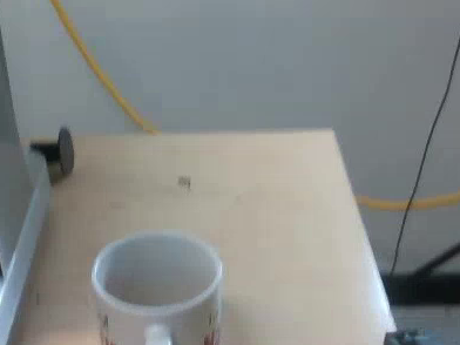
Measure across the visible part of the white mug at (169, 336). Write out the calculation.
True size ≈ 7.5 cm
Edge pixels: (101, 342), (221, 332)
Size in the image = √((221 − 101)² + (342 − 332)²) = 120 px
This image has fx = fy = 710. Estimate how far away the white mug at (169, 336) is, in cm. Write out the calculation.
Depth = focal length × true size ÷ size in the image = 710 × 7.5 ÷ 120 = 44.4 cm
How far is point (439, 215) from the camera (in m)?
1.296
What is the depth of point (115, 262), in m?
0.472
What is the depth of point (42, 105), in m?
1.266
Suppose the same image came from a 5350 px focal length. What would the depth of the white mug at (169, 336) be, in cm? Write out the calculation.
Depth = focal length × true size ÷ size in the image = 5350 × 7.5 ÷ 120 = 334.4 cm
